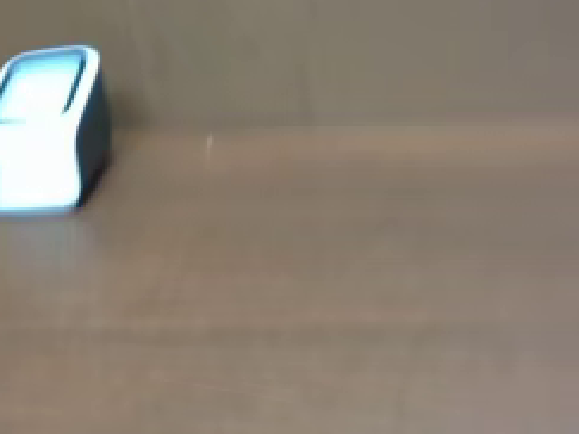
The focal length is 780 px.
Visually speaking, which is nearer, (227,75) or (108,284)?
(108,284)

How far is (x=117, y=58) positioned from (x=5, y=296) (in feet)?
0.912

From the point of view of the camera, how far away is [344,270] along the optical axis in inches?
17.98

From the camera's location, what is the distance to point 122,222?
53.4cm

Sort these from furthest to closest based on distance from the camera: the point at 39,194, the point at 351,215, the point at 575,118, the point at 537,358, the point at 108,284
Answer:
the point at 575,118, the point at 39,194, the point at 351,215, the point at 108,284, the point at 537,358

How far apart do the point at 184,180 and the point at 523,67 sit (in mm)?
255

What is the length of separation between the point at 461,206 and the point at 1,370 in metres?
0.293

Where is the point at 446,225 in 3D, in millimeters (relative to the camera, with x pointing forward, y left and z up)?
(488, -90, -5)

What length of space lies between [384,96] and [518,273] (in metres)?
0.229

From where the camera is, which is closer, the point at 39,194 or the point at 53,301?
the point at 53,301

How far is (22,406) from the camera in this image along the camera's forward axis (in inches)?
14.80

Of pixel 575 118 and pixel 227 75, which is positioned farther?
pixel 227 75

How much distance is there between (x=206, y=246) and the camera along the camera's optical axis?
0.496 metres

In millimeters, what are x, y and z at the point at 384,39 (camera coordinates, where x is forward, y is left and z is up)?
(603, -69, 134)

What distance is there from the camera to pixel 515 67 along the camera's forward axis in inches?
23.32

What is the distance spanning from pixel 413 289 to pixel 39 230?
0.267 meters

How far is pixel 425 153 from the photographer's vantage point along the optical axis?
57.6 centimetres

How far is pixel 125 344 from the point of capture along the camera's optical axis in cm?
41.3

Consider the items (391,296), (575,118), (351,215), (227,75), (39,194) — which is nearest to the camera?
(391,296)

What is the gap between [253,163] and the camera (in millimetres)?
597

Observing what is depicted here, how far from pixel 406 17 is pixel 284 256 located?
8.76 inches

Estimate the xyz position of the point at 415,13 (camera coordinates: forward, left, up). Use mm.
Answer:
(587, -89, 149)

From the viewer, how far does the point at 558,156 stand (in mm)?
553
